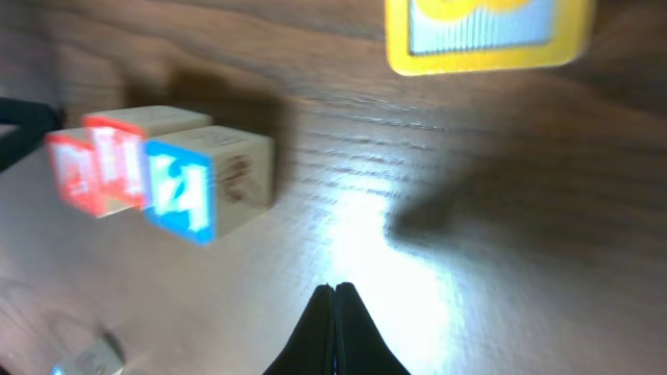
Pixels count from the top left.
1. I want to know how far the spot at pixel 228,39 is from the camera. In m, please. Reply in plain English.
The spot at pixel 228,39 is at a depth of 0.116 m.
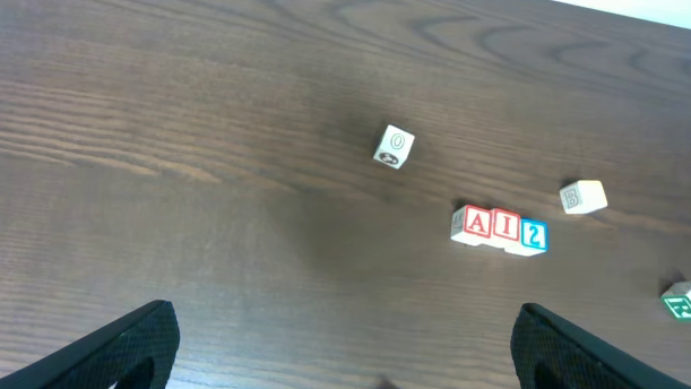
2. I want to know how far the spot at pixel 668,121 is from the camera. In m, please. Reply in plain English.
The spot at pixel 668,121 is at a depth of 0.504 m.
